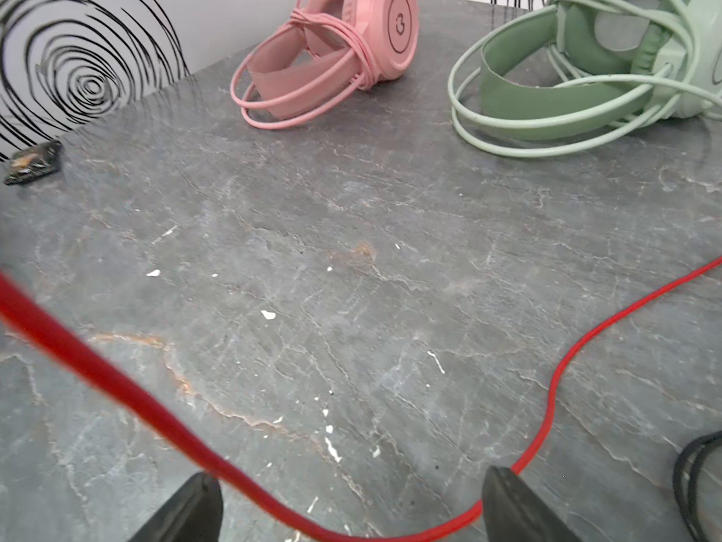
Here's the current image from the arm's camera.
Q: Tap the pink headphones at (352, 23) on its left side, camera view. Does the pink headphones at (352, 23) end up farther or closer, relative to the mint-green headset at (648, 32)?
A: closer
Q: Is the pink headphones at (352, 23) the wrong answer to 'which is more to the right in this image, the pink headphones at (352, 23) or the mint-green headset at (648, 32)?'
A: yes
